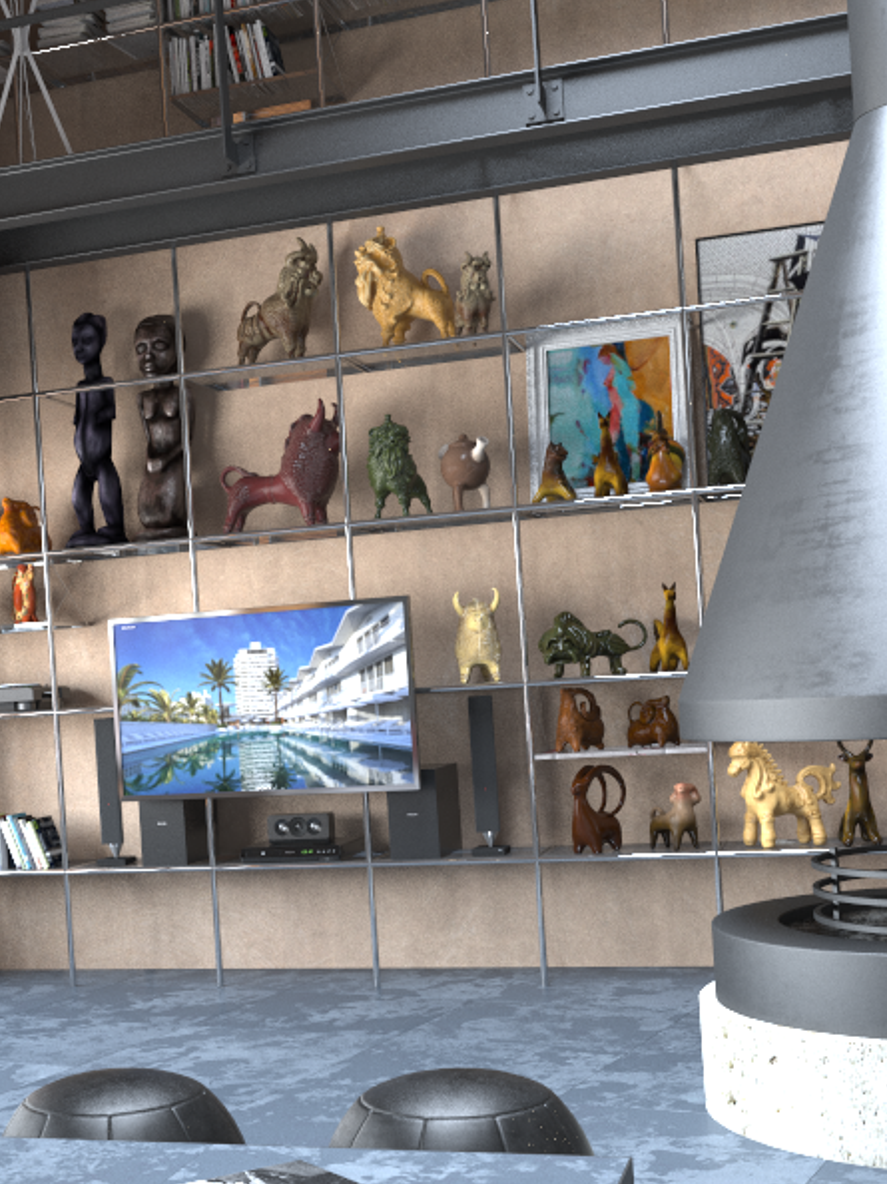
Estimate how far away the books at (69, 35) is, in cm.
643.1
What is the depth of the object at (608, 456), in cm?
579.1
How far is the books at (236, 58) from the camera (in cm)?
616.8
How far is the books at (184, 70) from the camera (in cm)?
625.2
